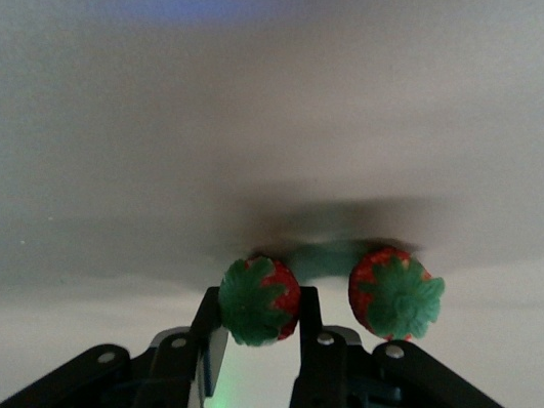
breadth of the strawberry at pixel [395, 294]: 1.1 inches
